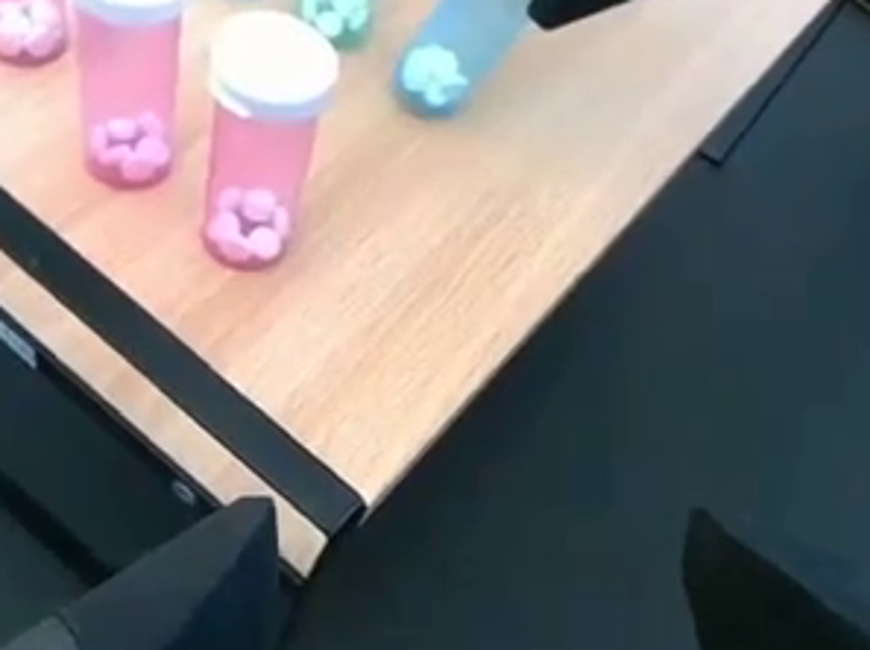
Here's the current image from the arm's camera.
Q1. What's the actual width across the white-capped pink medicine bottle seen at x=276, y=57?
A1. 0.022 meters

